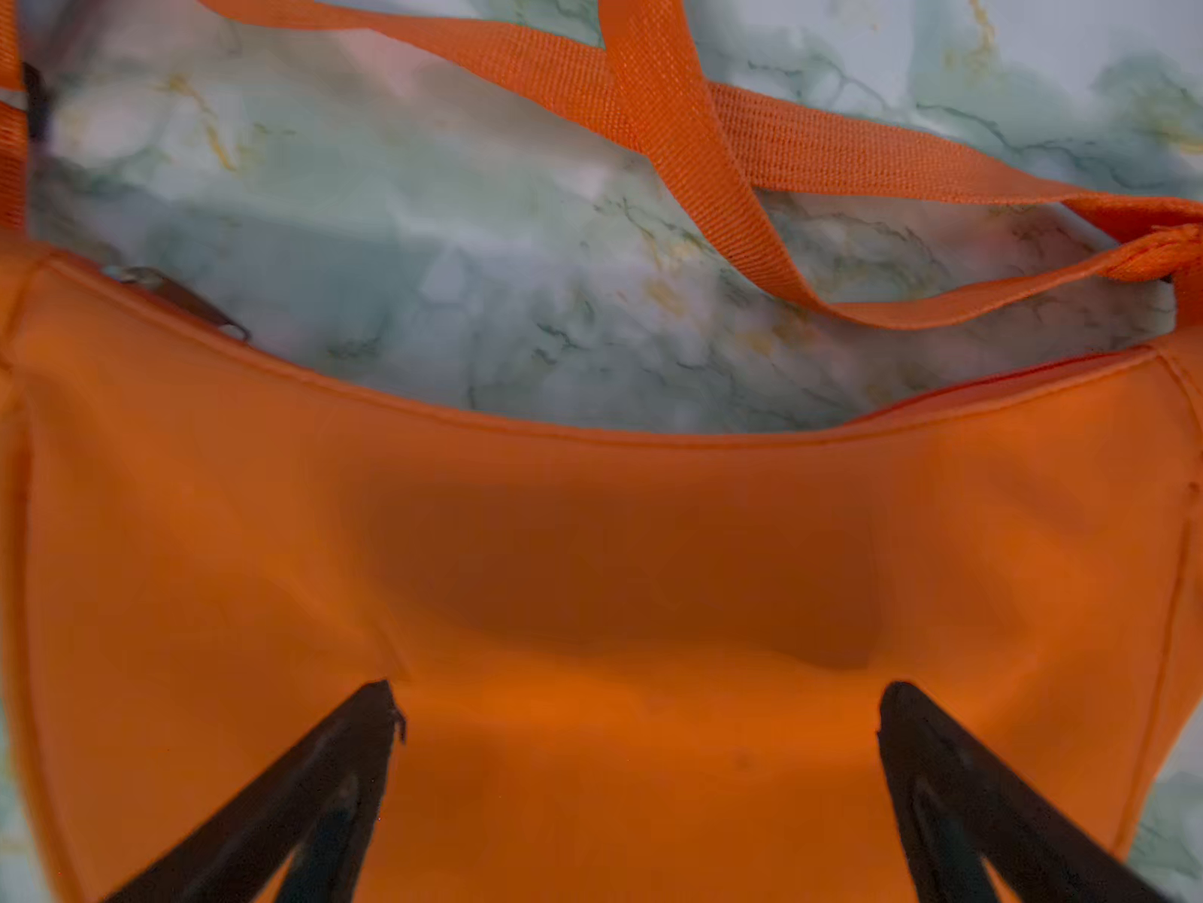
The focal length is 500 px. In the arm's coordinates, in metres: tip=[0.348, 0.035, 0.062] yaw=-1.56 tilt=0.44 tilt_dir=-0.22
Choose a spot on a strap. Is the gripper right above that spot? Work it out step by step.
Strap: at (725, 142)
Spot straight below the gripper: (607, 604)
Gap right in the image ≈ 0.028 m
Gap up in the image ≈ 0.114 m
Image right, in the arm's axes = (cos(yaw), sin(yaw)) = (cos(-1.56), sin(-1.56)) = (0.011, -1.000)
Image up, in the arm's axes = (-sin(yaw), cos(yaw)) = (1.000, 0.011)
Move = gap right × image right + gap up × image up = 0.028 × (0.011, -1.000) + 0.114 × (1.000, 0.011) = (0.114, -0.027) m
New position = tip + move = (0.348, 0.035) + (0.114, -0.027) = (0.462, 0.008) m
Distance to move = √(0.114² + (-0.027)²) = 0.117 m
Lined up (within 0.02 m)? 0.117 ≥ 0.02, so no
